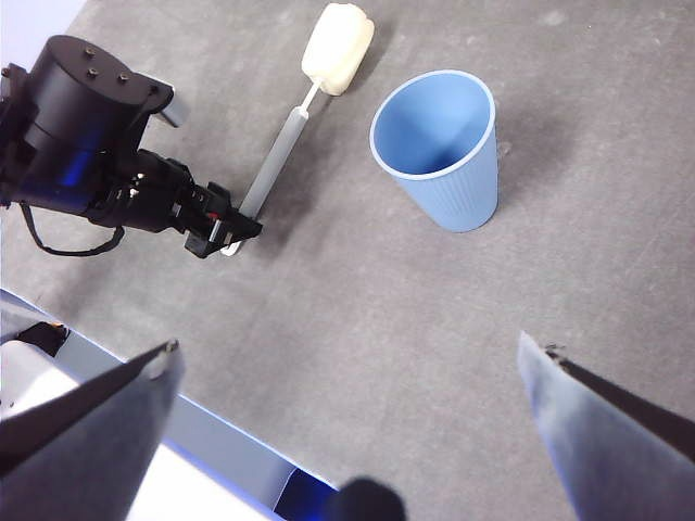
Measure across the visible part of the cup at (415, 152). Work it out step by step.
True span: about 7.8 cm
Edges: (372, 155), (496, 148)
Apparent span = sqrt((496 - 372)^2 + (155 - 148)^2) = 124 px
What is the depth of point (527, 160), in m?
0.398
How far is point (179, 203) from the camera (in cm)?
39.3
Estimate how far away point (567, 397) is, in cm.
10.6
